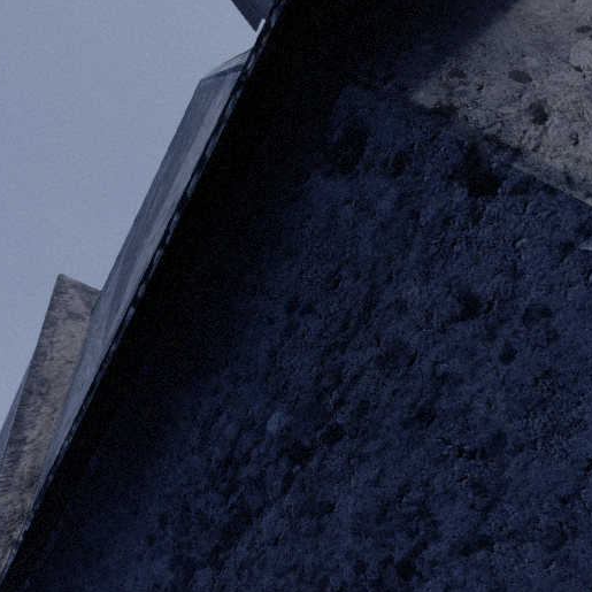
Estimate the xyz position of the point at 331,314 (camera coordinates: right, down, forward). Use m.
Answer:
(0.26, 0.13, 2.62)

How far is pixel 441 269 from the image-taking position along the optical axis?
90.8 inches

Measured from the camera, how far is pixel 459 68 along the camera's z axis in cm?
262

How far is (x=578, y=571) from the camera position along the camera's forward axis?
2.07m

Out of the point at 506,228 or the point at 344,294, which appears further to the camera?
the point at 344,294

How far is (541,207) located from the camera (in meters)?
2.07

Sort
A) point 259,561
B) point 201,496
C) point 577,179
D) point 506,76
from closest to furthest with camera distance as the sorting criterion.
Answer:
1. point 577,179
2. point 506,76
3. point 259,561
4. point 201,496

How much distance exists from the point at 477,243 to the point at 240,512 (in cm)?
269

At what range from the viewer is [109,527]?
361cm

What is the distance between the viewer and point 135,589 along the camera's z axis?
3.50 metres

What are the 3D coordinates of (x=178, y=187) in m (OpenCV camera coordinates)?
(-1.39, -1.28, 4.37)

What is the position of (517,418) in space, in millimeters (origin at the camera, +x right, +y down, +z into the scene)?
(1315, 726, 2163)

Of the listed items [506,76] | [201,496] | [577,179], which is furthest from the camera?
[201,496]

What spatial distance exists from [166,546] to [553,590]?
2956 mm

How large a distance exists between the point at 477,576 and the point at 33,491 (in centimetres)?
541

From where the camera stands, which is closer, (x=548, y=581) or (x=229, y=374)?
(x=548, y=581)

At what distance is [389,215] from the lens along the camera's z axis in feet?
7.97

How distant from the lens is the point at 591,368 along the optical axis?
2009 mm

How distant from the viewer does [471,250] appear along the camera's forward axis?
2.23 m

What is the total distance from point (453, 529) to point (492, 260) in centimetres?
171

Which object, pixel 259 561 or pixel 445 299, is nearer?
pixel 445 299

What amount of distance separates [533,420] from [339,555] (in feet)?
5.41

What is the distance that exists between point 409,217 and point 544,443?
1550 millimetres
